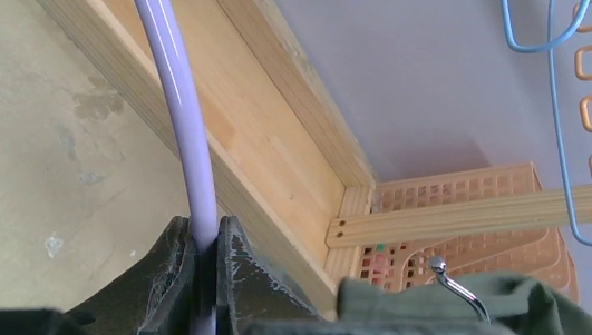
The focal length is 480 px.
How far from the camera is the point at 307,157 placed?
0.743m

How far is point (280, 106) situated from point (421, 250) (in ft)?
1.269

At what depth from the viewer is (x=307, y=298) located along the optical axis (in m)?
0.663

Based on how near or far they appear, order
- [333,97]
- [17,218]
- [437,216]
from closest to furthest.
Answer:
[17,218] → [437,216] → [333,97]

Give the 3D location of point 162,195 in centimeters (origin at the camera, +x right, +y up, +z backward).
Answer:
(-14.2, -2.9, -49.5)

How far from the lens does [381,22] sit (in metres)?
0.736

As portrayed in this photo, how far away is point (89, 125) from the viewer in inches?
17.00

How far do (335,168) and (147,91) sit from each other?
41.3 cm

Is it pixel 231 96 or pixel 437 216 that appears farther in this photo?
pixel 437 216

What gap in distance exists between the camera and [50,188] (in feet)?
1.278

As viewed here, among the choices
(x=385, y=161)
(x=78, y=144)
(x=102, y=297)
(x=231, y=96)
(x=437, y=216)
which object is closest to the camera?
(x=102, y=297)

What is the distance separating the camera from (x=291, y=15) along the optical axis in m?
0.769

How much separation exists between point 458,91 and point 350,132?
0.205 m

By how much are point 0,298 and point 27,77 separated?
0.603 feet

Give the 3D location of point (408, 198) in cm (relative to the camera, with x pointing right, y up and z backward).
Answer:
(18.6, -5.2, -84.3)

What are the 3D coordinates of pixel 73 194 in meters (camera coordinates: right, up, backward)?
(-0.199, -0.024, -0.407)

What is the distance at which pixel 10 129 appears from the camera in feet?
1.201

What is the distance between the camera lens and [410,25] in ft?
2.383

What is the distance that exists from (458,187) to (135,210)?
0.537m

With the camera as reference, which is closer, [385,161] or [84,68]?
[84,68]

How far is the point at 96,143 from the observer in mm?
436

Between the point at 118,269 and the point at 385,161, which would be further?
the point at 385,161

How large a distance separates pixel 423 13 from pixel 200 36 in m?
0.331
